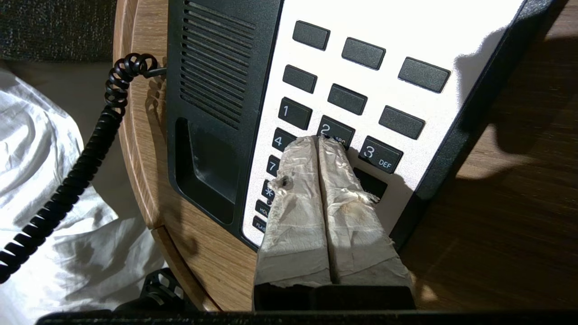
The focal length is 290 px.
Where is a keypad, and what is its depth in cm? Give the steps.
Pixel: (334, 130)
Edge pixels: (319, 125), (351, 139)
Span in the image = √((351 − 319)² + (139 − 125)²) = 35 px
True span ≈ 1.4 cm
Depth = focal length × true span ÷ span in the image = 290 × 1.4 ÷ 35 = 11.6 cm
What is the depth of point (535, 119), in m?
0.11
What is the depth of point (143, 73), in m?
0.20
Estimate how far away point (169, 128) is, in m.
0.18
